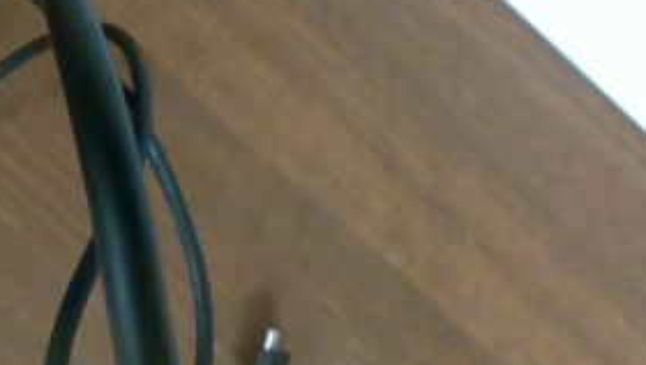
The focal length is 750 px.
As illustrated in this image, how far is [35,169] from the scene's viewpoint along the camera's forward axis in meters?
0.318

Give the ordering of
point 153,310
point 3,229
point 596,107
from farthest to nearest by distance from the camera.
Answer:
point 596,107, point 3,229, point 153,310

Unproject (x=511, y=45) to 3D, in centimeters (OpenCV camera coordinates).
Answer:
(9.3, -7.0, 41.4)

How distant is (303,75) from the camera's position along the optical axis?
370mm

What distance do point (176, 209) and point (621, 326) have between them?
23.8 cm

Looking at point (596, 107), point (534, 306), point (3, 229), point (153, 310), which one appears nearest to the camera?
point (153, 310)

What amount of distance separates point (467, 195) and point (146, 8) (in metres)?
0.182

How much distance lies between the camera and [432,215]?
38.4 cm

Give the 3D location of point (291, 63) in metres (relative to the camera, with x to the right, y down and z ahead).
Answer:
(-0.017, -0.057, 0.369)

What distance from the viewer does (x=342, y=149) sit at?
37.2 centimetres

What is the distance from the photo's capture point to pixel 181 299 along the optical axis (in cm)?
33.3

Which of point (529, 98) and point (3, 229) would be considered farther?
point (529, 98)

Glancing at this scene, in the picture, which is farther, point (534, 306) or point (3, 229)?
point (534, 306)

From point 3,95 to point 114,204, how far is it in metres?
0.272

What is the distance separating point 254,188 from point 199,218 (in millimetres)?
30

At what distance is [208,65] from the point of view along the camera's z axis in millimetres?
354

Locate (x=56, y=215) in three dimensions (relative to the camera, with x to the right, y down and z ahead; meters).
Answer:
(-0.118, 0.015, 0.318)

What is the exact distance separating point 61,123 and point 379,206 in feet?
0.514

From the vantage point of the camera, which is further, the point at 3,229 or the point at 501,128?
the point at 501,128

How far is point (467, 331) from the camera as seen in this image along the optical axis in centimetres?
38.2

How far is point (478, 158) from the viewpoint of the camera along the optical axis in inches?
15.67

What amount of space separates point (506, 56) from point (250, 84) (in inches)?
5.43

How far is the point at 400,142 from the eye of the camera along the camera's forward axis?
38.4cm
